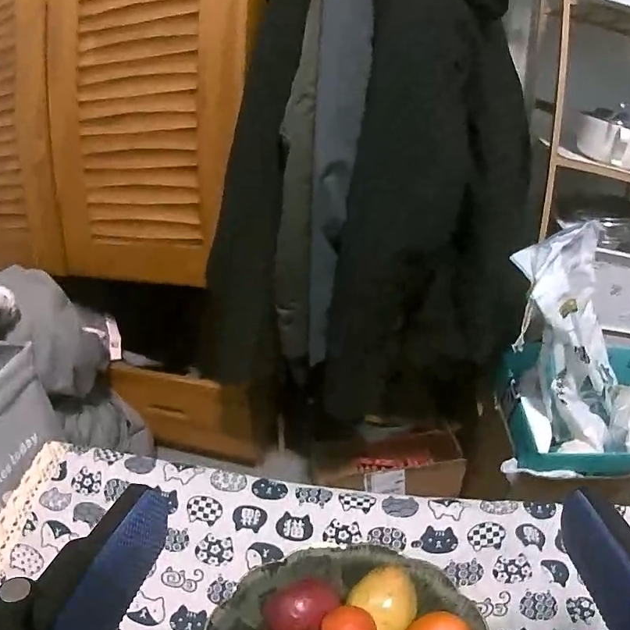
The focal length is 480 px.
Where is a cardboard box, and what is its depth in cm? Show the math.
Pixel: (423, 461)
Edges: (313, 463), (464, 463)
Span in pixels = 464 − 313 = 151 px
Real span ≈ 29.3 cm
Distance = focal length × real span / span in pixels = 480 × 29.3 / 151 = 93.1 cm
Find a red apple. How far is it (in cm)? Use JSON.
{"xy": [293, 613], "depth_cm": 34.8}
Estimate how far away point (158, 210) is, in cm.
72.5
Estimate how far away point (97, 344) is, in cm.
81.0
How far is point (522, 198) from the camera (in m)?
0.68
